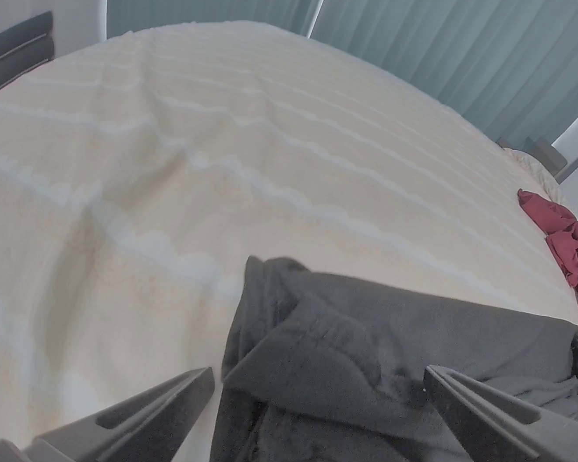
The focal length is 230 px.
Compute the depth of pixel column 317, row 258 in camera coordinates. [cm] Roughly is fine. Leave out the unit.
14
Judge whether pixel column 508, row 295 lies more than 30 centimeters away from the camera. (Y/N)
N
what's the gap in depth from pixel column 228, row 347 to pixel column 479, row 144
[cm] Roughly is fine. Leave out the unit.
52
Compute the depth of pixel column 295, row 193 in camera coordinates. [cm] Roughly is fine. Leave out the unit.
17
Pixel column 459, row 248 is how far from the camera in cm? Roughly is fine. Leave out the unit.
19
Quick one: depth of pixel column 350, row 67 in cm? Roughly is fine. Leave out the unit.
60
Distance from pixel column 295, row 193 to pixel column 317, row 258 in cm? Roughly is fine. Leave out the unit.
6
